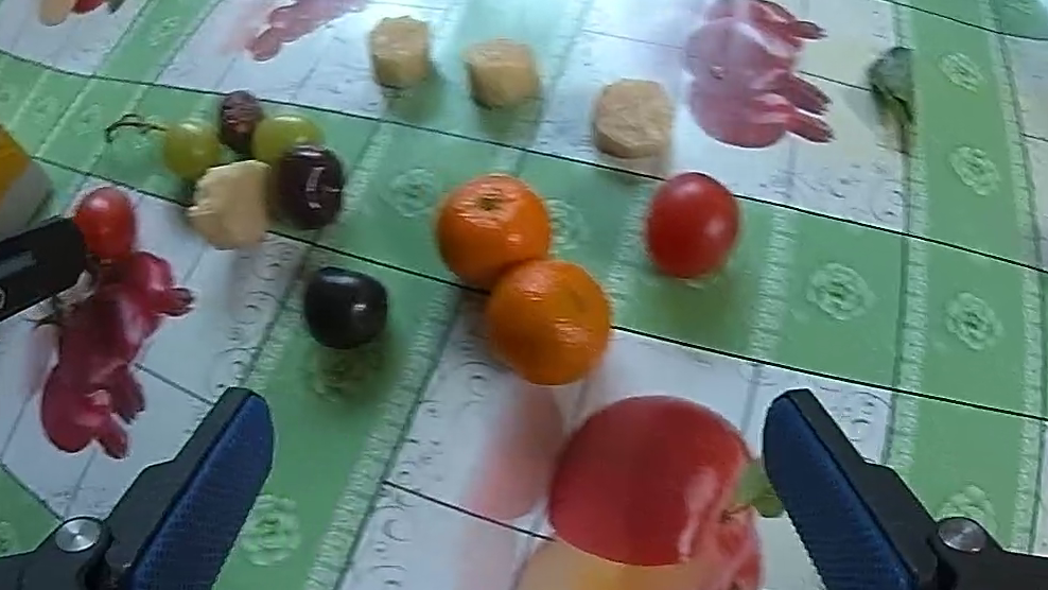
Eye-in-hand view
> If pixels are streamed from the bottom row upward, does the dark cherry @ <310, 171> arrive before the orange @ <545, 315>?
no
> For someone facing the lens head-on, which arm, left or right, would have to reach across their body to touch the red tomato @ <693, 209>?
right
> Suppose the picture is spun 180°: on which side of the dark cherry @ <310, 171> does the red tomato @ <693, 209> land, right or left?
left
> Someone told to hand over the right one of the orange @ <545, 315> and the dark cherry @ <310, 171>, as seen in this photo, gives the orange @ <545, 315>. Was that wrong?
no
